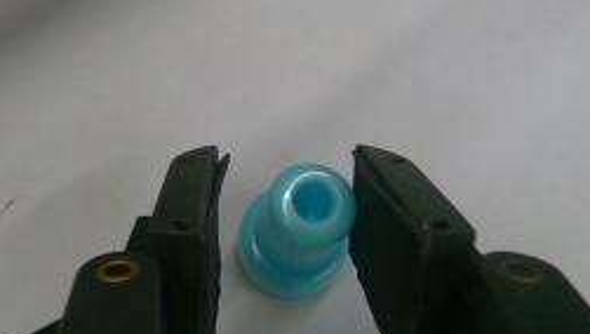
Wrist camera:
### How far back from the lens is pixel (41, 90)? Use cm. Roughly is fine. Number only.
14

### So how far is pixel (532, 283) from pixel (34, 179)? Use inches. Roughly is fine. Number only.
5

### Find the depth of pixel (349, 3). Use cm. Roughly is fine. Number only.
17

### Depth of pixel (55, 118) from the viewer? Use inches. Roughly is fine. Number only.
5

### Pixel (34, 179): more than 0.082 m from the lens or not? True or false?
True

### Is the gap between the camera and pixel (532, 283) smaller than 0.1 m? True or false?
True

